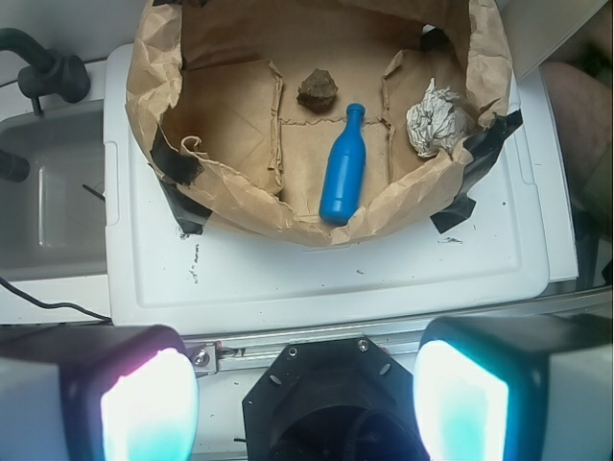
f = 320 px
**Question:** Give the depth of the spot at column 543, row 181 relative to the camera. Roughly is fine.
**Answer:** Somewhere near 30 cm.

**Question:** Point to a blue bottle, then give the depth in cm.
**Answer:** column 342, row 170, 28 cm

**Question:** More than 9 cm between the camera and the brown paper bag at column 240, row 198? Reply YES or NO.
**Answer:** YES

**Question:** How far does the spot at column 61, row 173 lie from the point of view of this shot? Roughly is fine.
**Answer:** It's 39 cm away.

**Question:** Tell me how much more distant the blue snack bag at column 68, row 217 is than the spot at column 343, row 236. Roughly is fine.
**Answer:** I don't see any blue snack bag in this image.

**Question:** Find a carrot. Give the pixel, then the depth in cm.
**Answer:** I don't see any carrot in this image.

